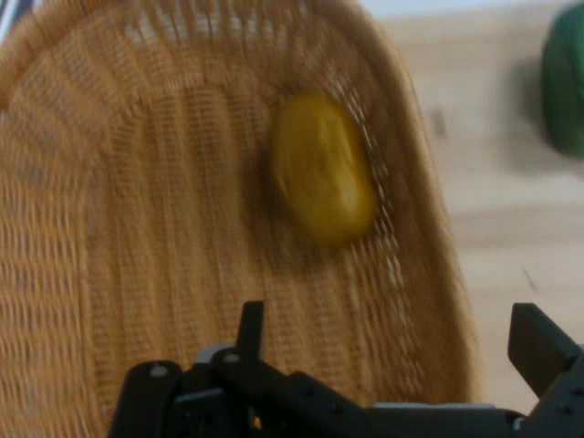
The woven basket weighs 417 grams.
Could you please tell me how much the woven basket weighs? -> 417 grams
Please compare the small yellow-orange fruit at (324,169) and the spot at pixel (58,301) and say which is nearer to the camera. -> the small yellow-orange fruit at (324,169)
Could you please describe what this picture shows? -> A blurry view from above shows a woven basket holding a yellowish-brown rounded object, with a green object on the light wooden surface to the right and black gripper parts at the bottom.
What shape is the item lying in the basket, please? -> A rounded oblong
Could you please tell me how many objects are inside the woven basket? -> There is one object inside the basket.
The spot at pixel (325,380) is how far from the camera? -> 32.7 centimeters
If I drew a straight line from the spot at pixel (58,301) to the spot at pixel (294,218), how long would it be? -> 15.8 centimeters
